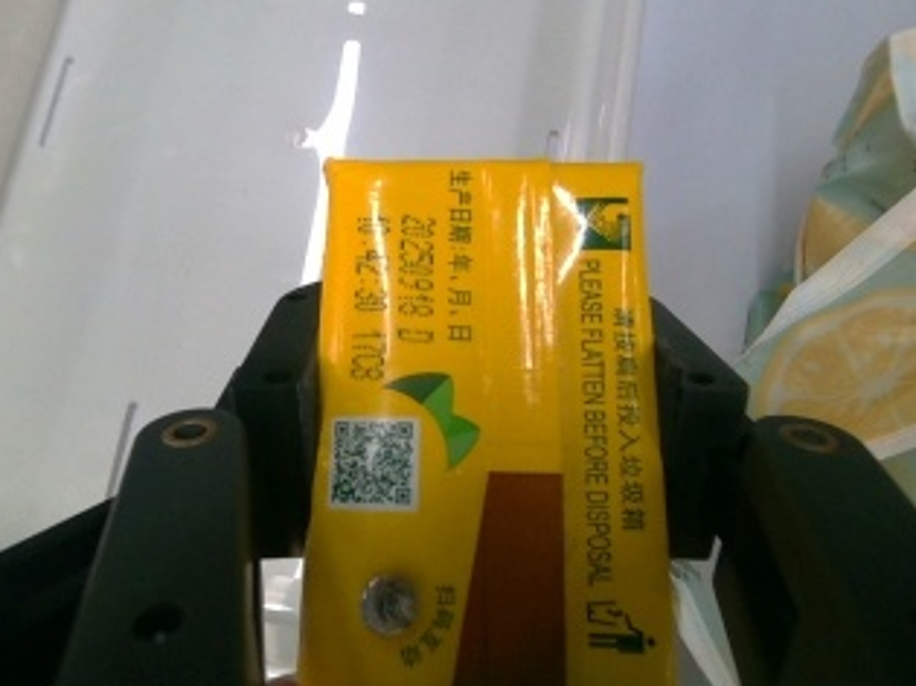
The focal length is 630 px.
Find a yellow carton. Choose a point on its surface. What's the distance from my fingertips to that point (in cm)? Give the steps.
Where the fingertips would meet: pixel (449, 321), depth ≈ 10.8 cm
Yellow carton: pixel (487, 562), depth ≈ 7.7 cm
Ahead = object depth - fingertip depth = 7.7 - 10.8 = -3.1 cm
Right of the fingertips ≈ 0.3 cm
Down from the fingertips ≈ 3.1 cm
Straight-line distance = sqrt(ahead^2 + right^2 + down^2) = sqrt((-3.1)^2 + 0.3^2 + 3.1^2) = 4.4 cm
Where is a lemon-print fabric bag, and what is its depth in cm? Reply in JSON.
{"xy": [891, 356], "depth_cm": 13.3}
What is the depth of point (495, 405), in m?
0.082
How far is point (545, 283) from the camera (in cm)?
8.8
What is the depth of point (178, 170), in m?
0.215
